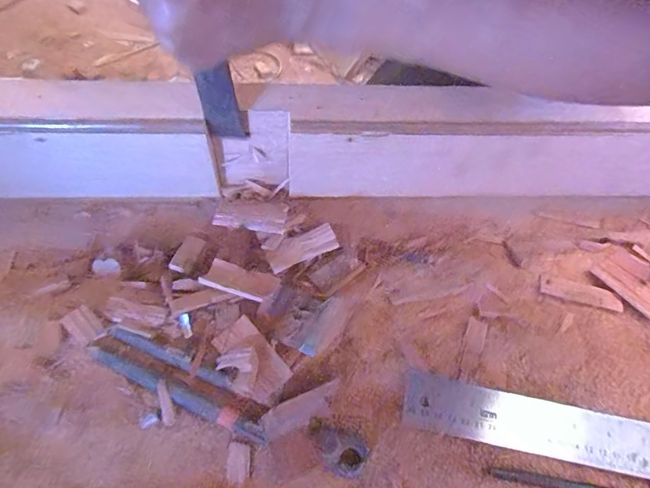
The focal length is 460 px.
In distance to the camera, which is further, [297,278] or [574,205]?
[574,205]

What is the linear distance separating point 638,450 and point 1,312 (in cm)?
50.3

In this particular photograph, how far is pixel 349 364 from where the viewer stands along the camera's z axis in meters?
0.356

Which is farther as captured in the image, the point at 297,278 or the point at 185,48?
the point at 297,278

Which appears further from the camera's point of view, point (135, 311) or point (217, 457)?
point (135, 311)

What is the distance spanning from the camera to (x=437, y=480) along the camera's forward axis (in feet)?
1.051

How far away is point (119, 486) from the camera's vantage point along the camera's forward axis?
1.035 ft

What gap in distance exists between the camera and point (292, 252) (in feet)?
1.309

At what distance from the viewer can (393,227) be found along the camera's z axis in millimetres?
460

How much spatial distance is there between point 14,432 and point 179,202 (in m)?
0.228

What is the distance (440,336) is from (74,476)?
0.290m

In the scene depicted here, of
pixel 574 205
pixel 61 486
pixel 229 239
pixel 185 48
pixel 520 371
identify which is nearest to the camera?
pixel 185 48

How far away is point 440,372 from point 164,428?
0.212 metres

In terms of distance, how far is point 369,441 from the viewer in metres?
0.328

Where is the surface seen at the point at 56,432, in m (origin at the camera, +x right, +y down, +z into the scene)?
(-0.193, 0.136, 0.331)

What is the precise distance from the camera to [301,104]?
0.364 m

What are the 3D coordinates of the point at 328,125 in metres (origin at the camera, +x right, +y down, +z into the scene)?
(0.003, -0.093, 0.363)

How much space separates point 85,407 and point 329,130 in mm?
277

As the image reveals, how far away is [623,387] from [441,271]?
0.166 meters

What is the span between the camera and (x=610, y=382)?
0.361 metres

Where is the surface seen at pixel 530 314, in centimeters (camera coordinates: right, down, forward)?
(17.7, 6.1, 39.7)

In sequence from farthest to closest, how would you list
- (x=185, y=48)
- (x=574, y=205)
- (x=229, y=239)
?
1. (x=574, y=205)
2. (x=229, y=239)
3. (x=185, y=48)

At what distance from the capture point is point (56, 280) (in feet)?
1.318
